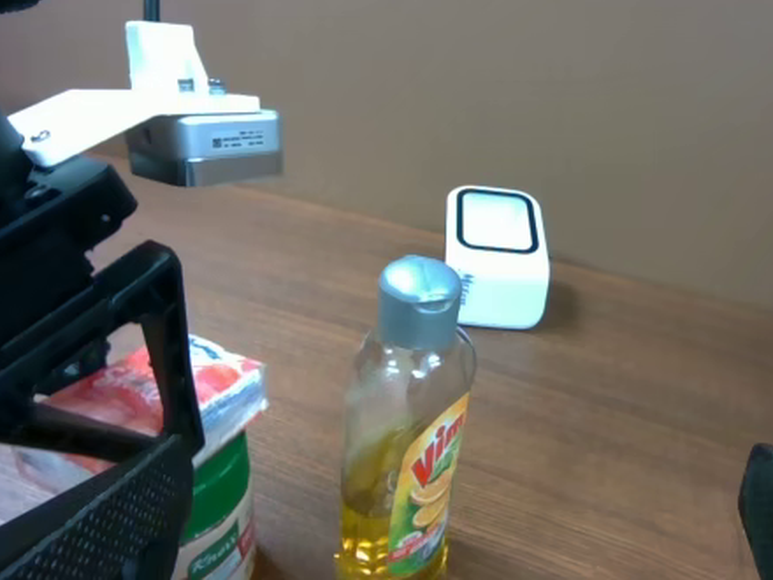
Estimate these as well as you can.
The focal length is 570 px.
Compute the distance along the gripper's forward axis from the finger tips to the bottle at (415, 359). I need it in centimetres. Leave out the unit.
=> 10
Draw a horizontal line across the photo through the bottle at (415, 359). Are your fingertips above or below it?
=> below
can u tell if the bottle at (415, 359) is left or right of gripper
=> left
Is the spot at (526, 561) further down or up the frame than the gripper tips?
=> down
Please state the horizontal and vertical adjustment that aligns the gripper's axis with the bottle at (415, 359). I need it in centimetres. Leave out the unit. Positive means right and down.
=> [-2, 5]
